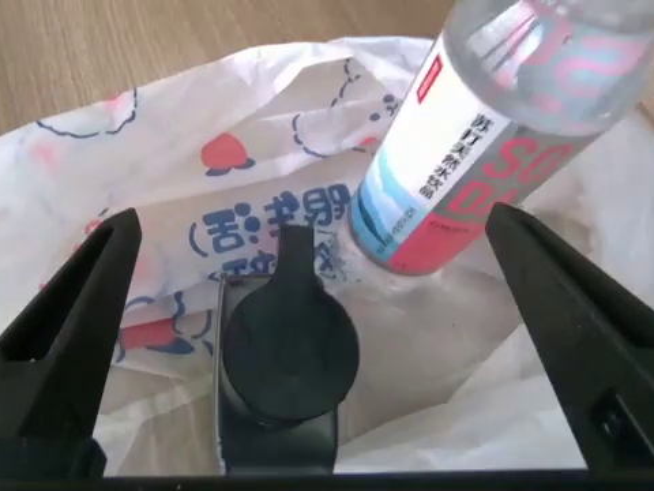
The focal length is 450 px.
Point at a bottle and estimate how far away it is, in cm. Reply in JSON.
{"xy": [527, 83], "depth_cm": 11.6}
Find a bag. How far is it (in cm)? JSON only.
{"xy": [230, 147], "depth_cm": 25.0}
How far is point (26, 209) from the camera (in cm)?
19.2
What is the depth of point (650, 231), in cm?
18.2
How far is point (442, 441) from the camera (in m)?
0.160
